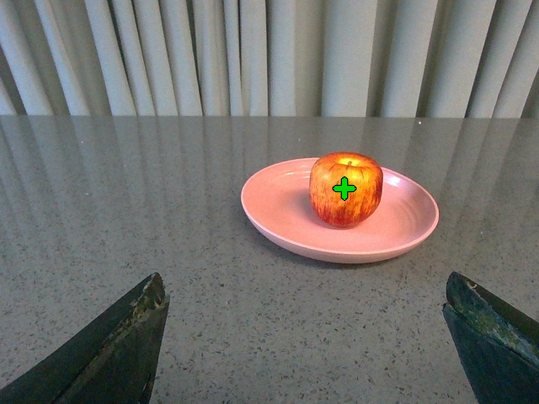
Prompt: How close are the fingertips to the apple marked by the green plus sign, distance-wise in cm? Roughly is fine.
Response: 20 centimeters.

